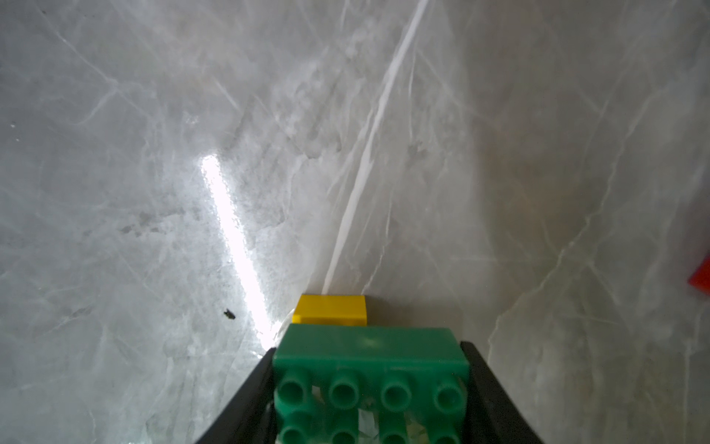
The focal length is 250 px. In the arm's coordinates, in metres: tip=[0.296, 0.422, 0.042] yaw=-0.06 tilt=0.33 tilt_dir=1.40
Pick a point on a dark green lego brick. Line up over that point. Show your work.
Dark green lego brick: at (369, 342)
Where the gripper would land: (354, 363)
Gap right in the image ≈ 0.004 m
Gap up in the image ≈ 0.013 m
Image right, in the arm's axes = (cos(yaw), sin(yaw)) = (cos(-0.06), sin(-0.06)) = (0.998, -0.060)
Image up, in the arm's axes = (-sin(yaw), cos(yaw)) = (0.060, 0.998)
Move = gap right * image right + gap up * image up = 0.004 * (0.998, -0.060) + 0.013 * (0.060, 0.998) = (0.005, 0.013) m
Target = tip + move = (0.296, 0.422) + (0.005, 0.013) = (0.301, 0.435) m
Distance to move = sqrt(0.005^2 + 0.013^2) = 0.014 m
Lined up already (within 0.02 m)? 0.014 < 0.02, so yes
